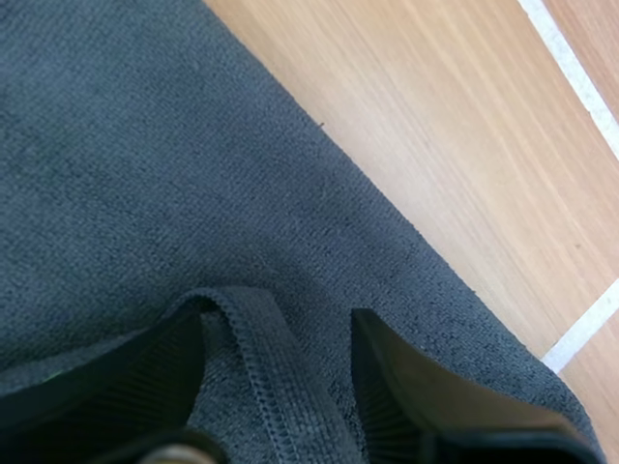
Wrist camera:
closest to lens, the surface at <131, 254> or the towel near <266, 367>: the towel near <266, 367>
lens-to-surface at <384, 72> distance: 16.1 centimeters
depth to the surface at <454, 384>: 6.1 centimeters
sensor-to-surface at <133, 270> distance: 12.5 centimeters
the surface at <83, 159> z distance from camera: 11.7 centimeters
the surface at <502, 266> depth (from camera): 17.4 centimeters
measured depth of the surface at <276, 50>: 15.0 centimeters
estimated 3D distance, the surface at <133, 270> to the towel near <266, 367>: 6.0 centimeters
